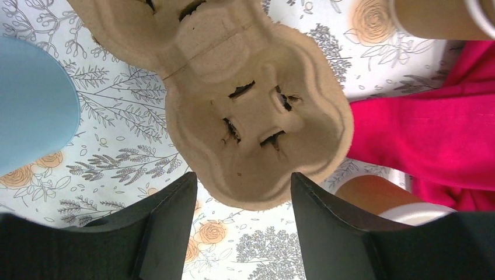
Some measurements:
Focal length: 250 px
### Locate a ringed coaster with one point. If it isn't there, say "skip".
skip

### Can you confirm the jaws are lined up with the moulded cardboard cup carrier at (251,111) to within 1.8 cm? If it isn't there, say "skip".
yes

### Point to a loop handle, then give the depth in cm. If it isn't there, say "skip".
skip

